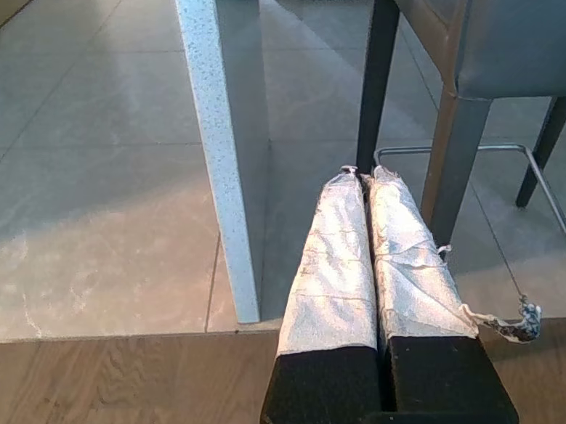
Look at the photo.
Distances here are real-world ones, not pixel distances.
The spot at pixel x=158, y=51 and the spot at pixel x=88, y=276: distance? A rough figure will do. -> That's roughly 43 inches.
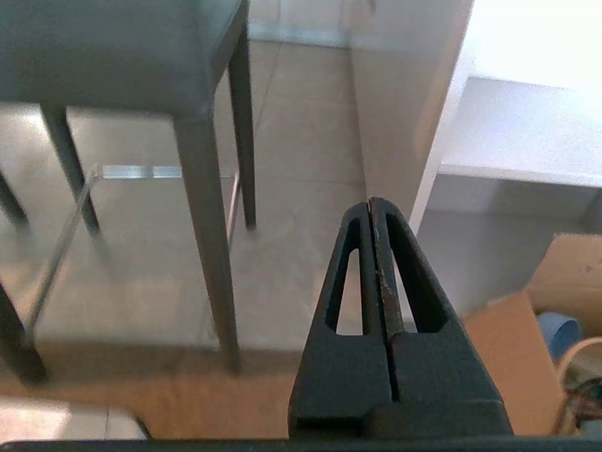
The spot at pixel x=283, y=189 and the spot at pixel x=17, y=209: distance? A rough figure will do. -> That's roughly 27 inches.
